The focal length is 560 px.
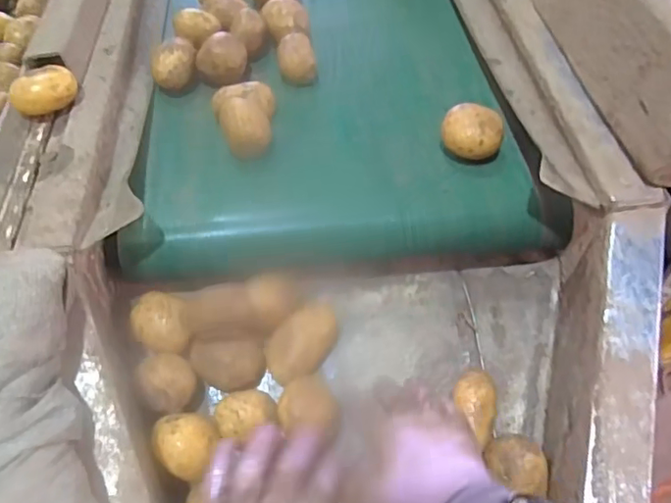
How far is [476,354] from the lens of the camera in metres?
0.522

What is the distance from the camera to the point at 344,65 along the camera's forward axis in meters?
0.635

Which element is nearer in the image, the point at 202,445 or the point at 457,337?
the point at 202,445

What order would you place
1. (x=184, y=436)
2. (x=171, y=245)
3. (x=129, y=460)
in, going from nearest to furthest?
(x=129, y=460) < (x=184, y=436) < (x=171, y=245)

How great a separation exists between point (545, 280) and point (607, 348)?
0.138 metres

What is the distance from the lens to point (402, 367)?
517 mm

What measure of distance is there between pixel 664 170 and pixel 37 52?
0.547m

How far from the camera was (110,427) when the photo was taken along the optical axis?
37.9cm

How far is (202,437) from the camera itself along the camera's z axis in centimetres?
44.9

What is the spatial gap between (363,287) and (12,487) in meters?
0.324

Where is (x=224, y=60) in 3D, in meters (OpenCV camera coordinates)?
(-0.115, -0.198, 0.569)

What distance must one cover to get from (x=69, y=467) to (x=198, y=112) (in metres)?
0.366

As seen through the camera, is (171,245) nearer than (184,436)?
No

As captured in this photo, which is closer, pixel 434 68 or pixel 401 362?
pixel 401 362

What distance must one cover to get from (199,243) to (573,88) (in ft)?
1.179

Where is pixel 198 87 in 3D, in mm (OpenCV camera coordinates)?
(-150, -179, 600)

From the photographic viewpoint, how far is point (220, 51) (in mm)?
568

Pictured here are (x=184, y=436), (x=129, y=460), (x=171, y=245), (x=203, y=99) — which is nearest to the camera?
(x=129, y=460)

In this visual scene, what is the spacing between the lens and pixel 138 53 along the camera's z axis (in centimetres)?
60.6

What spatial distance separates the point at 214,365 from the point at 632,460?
0.313m

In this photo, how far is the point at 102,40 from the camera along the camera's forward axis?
1.863 feet

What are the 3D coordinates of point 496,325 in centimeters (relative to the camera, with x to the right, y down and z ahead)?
(14.9, 6.8, 52.9)

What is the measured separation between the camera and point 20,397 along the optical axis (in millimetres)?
327
